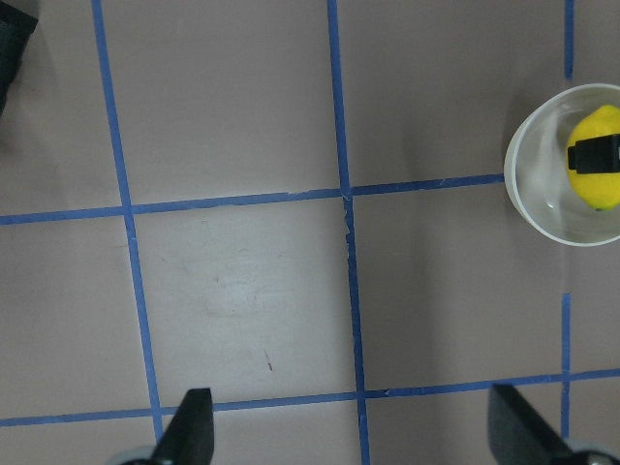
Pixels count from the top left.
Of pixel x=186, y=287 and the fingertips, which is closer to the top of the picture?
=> Pixel x=186, y=287.
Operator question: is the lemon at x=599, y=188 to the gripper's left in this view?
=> No.
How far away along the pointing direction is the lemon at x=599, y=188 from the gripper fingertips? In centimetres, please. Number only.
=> 27
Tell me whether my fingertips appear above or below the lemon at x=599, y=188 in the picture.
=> Below.
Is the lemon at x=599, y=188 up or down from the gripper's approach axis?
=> up
